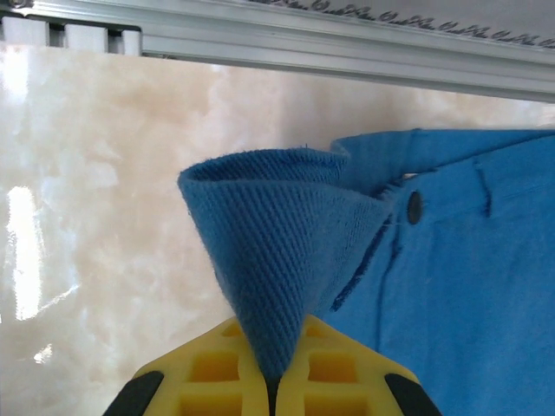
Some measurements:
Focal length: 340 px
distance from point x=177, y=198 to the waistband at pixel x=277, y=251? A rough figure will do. approximately 14 centimetres
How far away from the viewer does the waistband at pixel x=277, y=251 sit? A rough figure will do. approximately 7 centimetres
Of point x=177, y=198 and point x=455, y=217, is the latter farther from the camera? yes
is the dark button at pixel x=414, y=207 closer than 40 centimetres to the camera yes
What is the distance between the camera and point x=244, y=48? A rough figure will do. approximately 21 centimetres
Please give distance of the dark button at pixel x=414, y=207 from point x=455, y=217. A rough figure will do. approximately 4 centimetres
